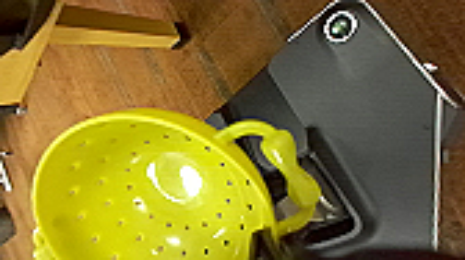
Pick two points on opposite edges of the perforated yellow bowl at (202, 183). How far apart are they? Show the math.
True size: about 15.1 cm
Edges: (34, 183), (314, 183)
Size in the image = 314 - 34 = 280 px
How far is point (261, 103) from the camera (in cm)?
64.7
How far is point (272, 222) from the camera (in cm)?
13.3
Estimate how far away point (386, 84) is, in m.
0.442
